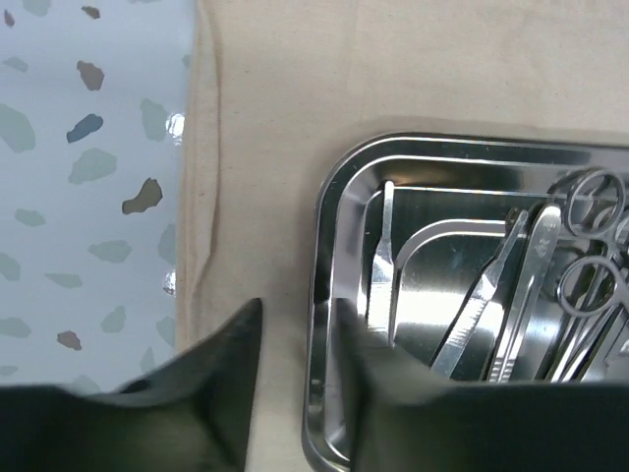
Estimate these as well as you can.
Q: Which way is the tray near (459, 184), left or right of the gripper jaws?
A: right
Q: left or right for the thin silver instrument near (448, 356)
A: right
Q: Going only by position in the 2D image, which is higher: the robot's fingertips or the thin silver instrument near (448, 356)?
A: the robot's fingertips
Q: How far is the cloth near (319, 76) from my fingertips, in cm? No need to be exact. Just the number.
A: 9
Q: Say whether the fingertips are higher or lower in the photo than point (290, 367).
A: higher
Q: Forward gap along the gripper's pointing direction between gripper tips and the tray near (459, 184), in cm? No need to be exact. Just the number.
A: 4
